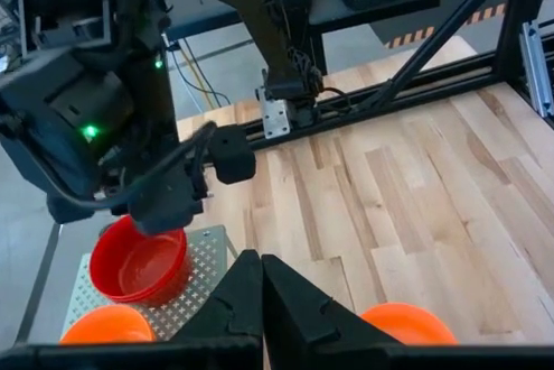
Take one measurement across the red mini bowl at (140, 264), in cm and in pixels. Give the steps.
Physical size ≈ 12.3 cm
Opposite edges: (93, 252), (188, 276)
Apparent size = √((188 − 93)² + (276 − 252)²) = 98 px
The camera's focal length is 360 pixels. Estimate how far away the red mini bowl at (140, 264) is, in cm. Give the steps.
Depth = focal length × physical size ÷ apparent size = 360 × 12.3 ÷ 98 = 45.2 cm
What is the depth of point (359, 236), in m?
0.561
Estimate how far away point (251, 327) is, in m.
0.063
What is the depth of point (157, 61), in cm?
26.1
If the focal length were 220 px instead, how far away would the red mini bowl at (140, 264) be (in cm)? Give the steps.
Depth = focal length × physical size ÷ apparent size = 220 × 12.3 ÷ 98 = 27.6 cm
